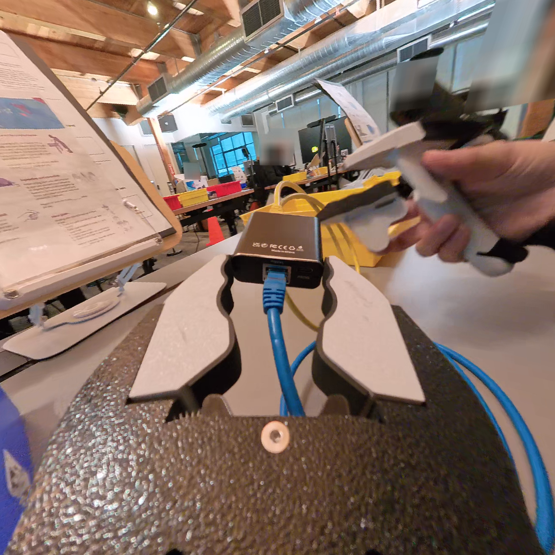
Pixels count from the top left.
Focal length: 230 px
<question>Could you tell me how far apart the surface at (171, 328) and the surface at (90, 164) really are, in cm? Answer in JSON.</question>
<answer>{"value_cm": 47.0}</answer>
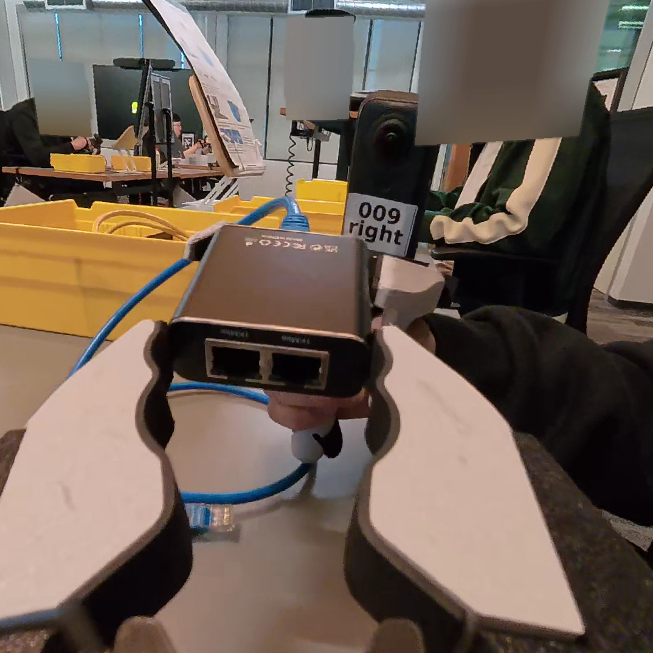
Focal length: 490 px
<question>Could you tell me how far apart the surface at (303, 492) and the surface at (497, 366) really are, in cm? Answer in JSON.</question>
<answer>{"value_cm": 15.6}</answer>
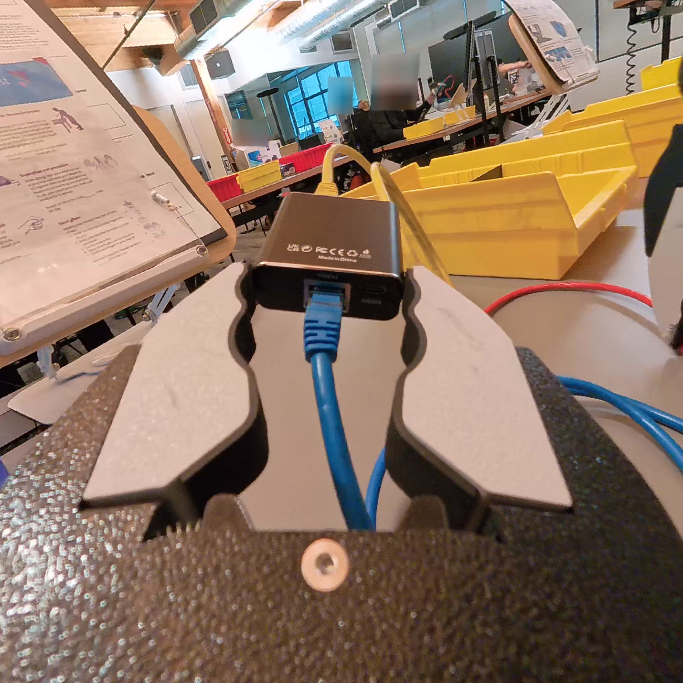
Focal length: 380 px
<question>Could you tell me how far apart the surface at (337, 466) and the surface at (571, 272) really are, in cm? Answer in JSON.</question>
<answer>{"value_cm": 35.5}</answer>
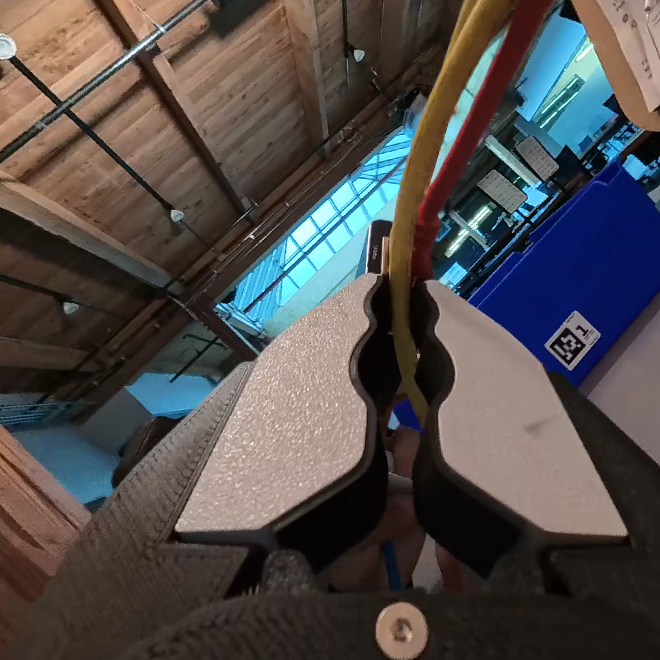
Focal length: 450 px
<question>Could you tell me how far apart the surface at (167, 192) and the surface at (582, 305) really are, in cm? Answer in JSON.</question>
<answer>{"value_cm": 477.2}</answer>
